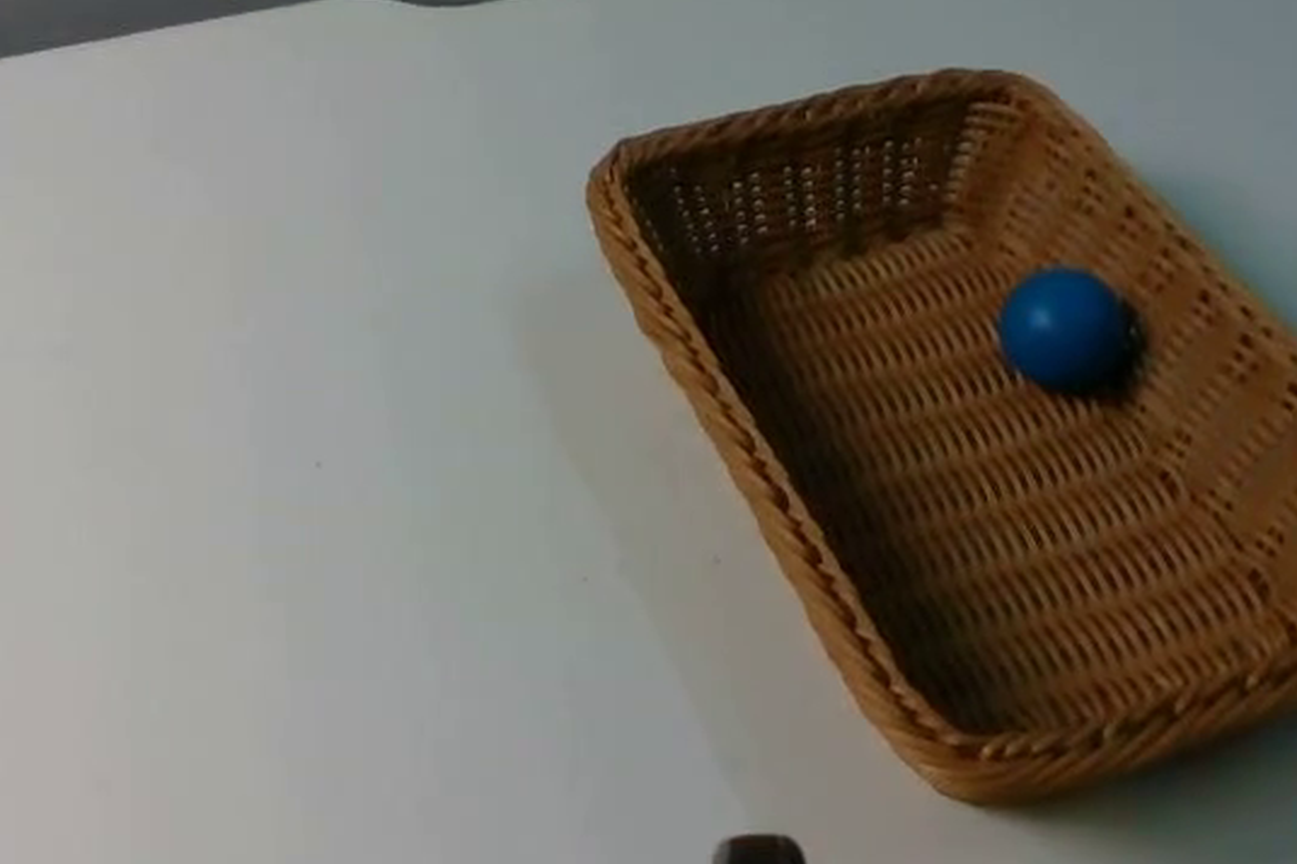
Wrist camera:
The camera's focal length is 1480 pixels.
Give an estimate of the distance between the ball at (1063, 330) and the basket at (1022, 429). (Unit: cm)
around 3.9 cm
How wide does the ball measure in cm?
around 5.5 cm
